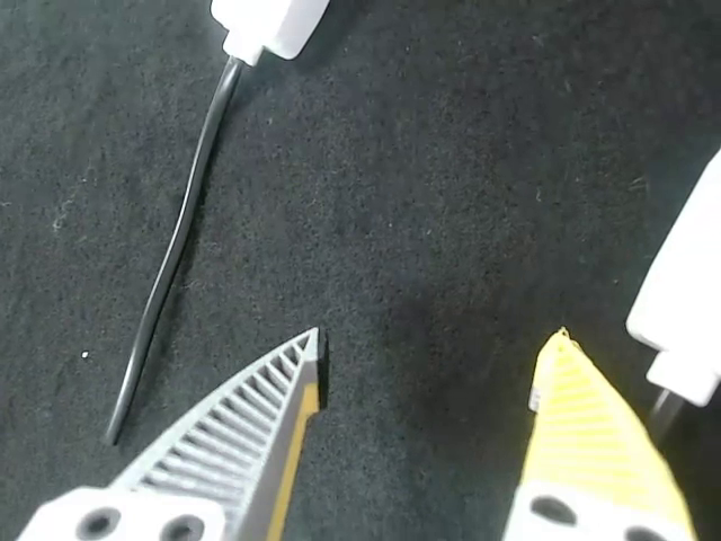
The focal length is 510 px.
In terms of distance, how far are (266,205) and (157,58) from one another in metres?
0.08

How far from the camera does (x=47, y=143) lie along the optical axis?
0.21 m

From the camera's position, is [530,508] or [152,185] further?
[152,185]

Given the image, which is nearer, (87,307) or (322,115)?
(322,115)

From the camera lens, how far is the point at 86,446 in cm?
17.9

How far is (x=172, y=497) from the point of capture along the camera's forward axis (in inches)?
2.97

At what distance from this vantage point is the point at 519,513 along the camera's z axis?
73mm

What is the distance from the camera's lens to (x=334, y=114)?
6.52 inches

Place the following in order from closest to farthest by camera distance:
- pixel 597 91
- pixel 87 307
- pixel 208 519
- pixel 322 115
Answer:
pixel 208 519, pixel 597 91, pixel 322 115, pixel 87 307

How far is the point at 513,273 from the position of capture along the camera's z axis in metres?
0.14

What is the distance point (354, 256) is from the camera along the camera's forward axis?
0.16m

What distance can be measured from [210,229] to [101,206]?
0.162ft

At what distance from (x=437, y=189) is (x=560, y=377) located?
6.4 cm

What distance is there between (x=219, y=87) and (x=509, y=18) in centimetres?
9.6

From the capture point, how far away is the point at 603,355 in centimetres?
13.0

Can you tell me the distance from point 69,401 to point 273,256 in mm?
94

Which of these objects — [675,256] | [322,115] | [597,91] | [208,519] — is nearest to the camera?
[208,519]

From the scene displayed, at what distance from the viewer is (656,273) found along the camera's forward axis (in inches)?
4.78

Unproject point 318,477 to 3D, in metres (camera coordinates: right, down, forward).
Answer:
(-0.009, 0.062, 0.150)

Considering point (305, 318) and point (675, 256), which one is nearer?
point (675, 256)

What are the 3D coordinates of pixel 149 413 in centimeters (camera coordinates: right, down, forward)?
(-6.7, 5.0, 17.3)

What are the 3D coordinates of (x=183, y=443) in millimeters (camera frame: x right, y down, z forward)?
(-29, 32, 91)

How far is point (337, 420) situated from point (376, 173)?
2.97 inches
